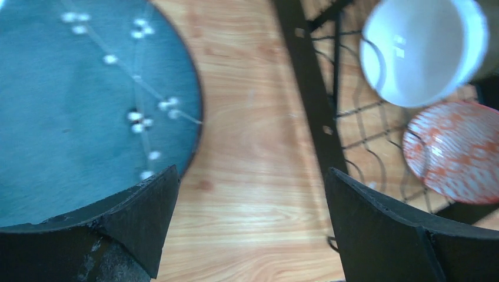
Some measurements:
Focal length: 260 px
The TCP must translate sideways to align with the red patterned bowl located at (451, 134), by 25.4 centimetres to the right.
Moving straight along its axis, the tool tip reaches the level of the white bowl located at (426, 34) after 17.9 centimetres.
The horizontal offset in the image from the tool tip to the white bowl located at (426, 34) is 18.5 centimetres to the right.
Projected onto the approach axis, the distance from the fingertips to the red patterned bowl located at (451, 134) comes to 13.2 centimetres.
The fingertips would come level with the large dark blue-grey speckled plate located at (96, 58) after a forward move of 9.7 centimetres.
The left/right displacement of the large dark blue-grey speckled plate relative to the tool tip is 12.4 centimetres to the left.
